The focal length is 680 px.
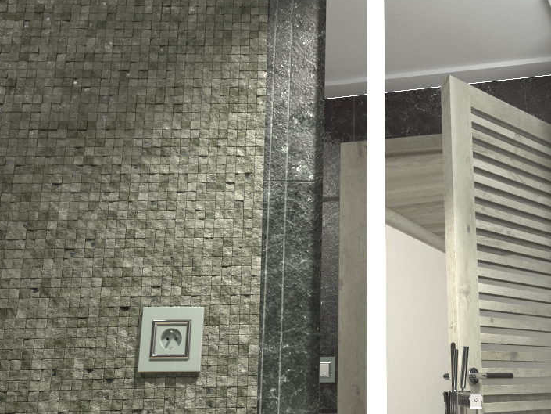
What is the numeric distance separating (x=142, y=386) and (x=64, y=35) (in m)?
0.81

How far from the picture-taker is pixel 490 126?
1453mm

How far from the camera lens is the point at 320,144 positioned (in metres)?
1.53

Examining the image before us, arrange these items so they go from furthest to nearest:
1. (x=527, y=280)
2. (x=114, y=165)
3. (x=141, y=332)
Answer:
(x=114, y=165) → (x=141, y=332) → (x=527, y=280)

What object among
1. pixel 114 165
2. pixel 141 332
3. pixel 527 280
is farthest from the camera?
pixel 114 165

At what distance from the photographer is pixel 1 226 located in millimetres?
1562

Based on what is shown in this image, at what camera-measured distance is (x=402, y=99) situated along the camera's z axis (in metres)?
1.49

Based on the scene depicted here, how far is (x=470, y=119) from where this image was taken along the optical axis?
146cm

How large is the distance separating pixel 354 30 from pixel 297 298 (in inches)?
24.3

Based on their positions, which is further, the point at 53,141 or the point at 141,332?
the point at 53,141

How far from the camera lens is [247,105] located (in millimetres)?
1573

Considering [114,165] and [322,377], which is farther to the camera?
[114,165]

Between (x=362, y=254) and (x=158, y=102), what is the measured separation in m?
0.58

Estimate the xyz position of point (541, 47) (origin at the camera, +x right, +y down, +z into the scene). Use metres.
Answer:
(0.61, -0.37, 1.49)

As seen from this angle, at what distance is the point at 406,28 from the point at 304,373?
0.79 metres

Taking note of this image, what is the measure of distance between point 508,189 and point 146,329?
0.81 m

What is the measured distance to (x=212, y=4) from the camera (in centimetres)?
164

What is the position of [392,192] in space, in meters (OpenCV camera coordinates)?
(0.25, -0.03, 1.44)

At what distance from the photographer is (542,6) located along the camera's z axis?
151cm

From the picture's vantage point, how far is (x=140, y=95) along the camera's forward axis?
161 cm

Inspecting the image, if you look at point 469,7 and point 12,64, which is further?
point 12,64

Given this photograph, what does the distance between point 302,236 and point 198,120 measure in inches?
13.9

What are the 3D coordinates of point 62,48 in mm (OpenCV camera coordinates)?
(-473, -361, 1653)
